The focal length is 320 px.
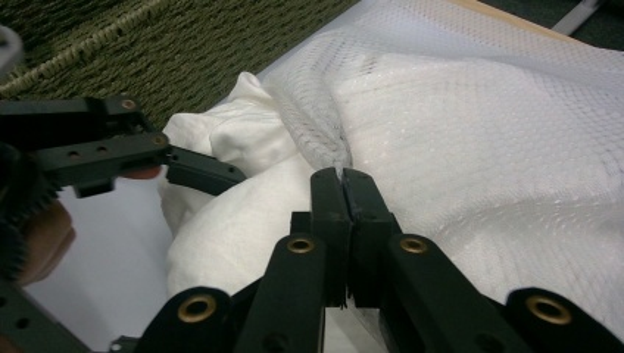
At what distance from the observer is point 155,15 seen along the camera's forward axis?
24.3 cm

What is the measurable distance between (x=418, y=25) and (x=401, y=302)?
0.384 m

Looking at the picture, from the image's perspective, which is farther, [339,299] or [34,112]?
[34,112]

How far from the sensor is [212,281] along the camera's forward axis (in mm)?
133

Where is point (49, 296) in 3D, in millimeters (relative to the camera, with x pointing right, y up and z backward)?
(-211, -97, -256)

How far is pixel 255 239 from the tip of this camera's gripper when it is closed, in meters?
0.052

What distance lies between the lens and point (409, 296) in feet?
0.199

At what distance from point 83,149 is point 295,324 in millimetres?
132

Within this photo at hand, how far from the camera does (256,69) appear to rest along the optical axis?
0.357 m

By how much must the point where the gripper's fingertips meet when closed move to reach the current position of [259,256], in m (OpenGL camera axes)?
(-0.031, -0.028, -0.026)

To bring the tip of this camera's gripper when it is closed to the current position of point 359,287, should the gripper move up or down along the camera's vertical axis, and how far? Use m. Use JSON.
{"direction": "down", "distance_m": 0.022}

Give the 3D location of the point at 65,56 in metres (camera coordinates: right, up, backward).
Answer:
(-0.167, 0.081, -0.215)

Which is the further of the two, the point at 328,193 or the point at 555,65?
the point at 555,65

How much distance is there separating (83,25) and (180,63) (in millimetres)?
262

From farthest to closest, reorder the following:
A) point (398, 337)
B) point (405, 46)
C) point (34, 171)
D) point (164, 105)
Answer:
point (405, 46) → point (164, 105) → point (34, 171) → point (398, 337)

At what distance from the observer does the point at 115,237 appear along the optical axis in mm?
275

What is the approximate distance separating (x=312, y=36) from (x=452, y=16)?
168 millimetres

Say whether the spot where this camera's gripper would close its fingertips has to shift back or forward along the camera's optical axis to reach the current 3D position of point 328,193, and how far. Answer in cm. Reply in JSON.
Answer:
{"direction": "back", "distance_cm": 2.1}

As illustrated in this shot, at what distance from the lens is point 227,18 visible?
292mm

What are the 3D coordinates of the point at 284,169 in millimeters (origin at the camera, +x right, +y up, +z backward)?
(-14, 3, -168)

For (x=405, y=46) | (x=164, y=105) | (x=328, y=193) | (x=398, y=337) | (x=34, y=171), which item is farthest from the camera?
(x=405, y=46)

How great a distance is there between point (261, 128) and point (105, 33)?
0.478ft

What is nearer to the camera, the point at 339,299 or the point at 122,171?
the point at 339,299

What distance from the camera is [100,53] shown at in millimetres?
231

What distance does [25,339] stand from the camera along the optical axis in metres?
0.100

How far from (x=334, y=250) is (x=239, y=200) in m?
0.092

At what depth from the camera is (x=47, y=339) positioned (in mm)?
102
